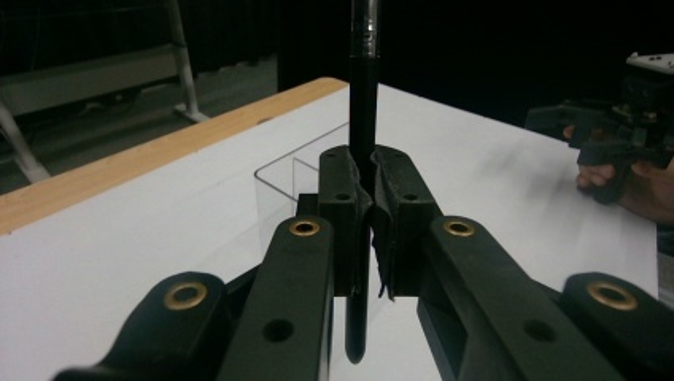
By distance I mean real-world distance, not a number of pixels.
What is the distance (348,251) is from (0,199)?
479mm

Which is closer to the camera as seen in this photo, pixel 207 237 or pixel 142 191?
pixel 207 237

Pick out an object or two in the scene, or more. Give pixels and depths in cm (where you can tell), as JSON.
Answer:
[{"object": "pen", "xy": [363, 102]}, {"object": "holder", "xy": [294, 181], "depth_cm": 28.3}]

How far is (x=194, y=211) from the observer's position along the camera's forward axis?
0.365 m

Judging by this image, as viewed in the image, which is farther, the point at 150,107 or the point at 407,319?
the point at 150,107

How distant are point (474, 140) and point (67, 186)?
55.5 cm

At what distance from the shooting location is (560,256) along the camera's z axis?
0.350 meters

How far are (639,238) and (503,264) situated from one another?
436 millimetres

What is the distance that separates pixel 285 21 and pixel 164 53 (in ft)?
2.442

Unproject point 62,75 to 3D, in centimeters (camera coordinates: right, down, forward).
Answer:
(-115.1, -48.5, 143.6)

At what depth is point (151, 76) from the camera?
1.759 meters

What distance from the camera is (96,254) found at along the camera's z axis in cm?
31.1

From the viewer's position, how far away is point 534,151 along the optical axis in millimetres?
522

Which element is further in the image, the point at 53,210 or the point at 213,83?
the point at 213,83

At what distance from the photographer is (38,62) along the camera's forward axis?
1.599m

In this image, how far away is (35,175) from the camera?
1.401m

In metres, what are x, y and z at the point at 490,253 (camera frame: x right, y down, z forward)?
(0.030, 0.012, 0.067)

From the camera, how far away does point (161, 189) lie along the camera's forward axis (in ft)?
1.279
